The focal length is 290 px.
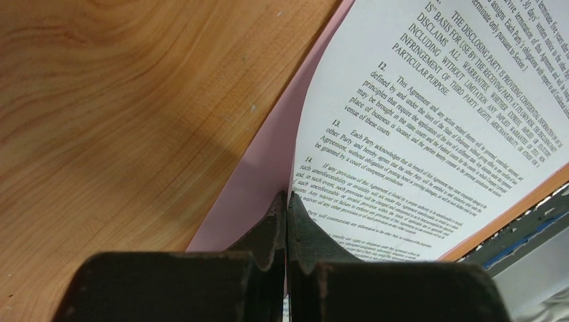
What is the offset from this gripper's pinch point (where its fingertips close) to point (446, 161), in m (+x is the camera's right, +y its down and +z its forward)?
(0.098, -0.019, 0.028)

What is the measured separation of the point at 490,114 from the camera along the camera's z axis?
0.163 m

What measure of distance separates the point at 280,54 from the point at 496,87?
0.121 m

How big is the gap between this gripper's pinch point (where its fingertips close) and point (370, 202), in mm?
60

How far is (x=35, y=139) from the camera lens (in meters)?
0.095

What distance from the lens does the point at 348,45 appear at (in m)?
0.111

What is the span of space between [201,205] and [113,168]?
0.135ft

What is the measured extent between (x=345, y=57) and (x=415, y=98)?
0.153 feet

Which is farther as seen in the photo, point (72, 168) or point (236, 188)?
point (236, 188)

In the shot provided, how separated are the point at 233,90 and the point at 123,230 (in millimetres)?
83

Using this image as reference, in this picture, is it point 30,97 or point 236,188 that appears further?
point 236,188

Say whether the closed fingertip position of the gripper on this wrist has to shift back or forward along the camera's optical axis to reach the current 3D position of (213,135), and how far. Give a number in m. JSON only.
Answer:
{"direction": "back", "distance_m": 0.033}

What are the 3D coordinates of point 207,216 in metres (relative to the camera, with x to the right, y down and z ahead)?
(-0.041, 0.026, 0.143)

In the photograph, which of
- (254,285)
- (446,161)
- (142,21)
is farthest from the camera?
(446,161)

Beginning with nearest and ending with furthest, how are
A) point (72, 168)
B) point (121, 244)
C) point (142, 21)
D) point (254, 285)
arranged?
point (254, 285), point (142, 21), point (72, 168), point (121, 244)

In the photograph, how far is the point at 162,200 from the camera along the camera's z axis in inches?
5.01

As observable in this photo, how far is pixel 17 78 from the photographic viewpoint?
0.083m

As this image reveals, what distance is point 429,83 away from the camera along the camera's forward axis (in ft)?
0.444

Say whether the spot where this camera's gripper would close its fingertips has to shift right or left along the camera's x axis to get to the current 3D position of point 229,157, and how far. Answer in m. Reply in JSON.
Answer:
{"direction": "left", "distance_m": 0.025}

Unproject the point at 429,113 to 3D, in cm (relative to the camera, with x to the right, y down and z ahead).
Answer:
(7.1, -2.6, 14.7)

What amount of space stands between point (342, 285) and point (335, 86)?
0.329 ft

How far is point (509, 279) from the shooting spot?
0.417 metres

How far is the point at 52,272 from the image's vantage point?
13.2cm

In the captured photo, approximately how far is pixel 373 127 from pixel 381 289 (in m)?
0.118

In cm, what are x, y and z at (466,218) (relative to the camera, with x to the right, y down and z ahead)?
(14.4, 4.4, 23.3)

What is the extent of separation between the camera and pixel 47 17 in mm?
77
